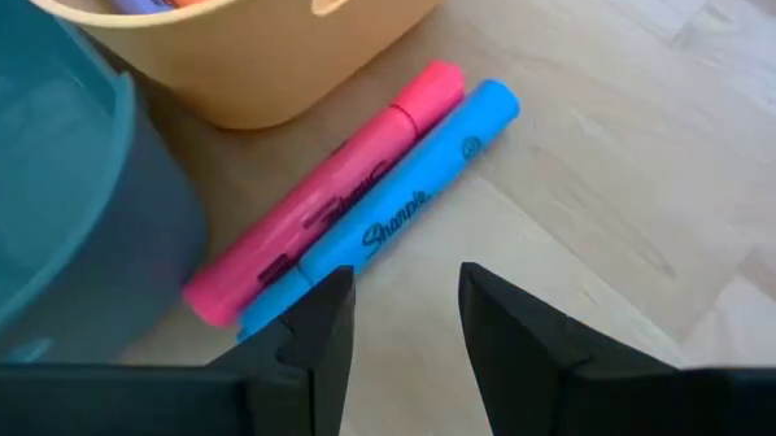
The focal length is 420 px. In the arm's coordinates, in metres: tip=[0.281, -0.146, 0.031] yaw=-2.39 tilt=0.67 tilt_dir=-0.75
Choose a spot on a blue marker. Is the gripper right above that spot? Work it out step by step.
Blue marker: at (392, 213)
Where the gripper would land: (399, 297)
Gap right in the picture ≈ -0.002 m
Gap up in the picture ≈ 0.025 m
Picture right, in the arm's axes = (cos(yaw), sin(yaw)) = (cos(-2.39), sin(-2.39)) = (-0.731, -0.683)
Picture up, in the arm's axes = (-sin(yaw), cos(yaw)) = (0.683, -0.731)
Move = gap right × picture right + gap up × picture up = -0.002 × (-0.731, -0.683) + 0.025 × (0.683, -0.731) = (0.019, -0.017) m
New position = tip + move = (0.281, -0.146) + (0.019, -0.017) = (0.300, -0.163) m
Distance to move = √(0.019² + (-0.017)²) = 0.025 m
Lined up (within 0.02 m)? 0.025 ≥ 0.02, so no
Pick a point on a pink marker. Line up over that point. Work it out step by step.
Pink marker: at (334, 186)
Where the gripper would land: (399, 297)
Gap right in the picture ≈ -0.022 m
Gap up in the picture ≈ 0.037 m
Picture right, in the arm's axes = (cos(yaw), sin(yaw)) = (cos(-2.39), sin(-2.39)) = (-0.731, -0.683)
Picture up, in the arm's axes = (-sin(yaw), cos(yaw)) = (0.683, -0.731)
Move = gap right × picture right + gap up × picture up = -0.022 × (-0.731, -0.683) + 0.037 × (0.683, -0.731) = (0.041, -0.012) m
New position = tip + move = (0.281, -0.146) + (0.041, -0.012) = (0.322, -0.158) m
Distance to move = √(0.041² + (-0.012)²) = 0.043 m
Already lined up (within 0.02 m)? 0.043 ≥ 0.02, so no
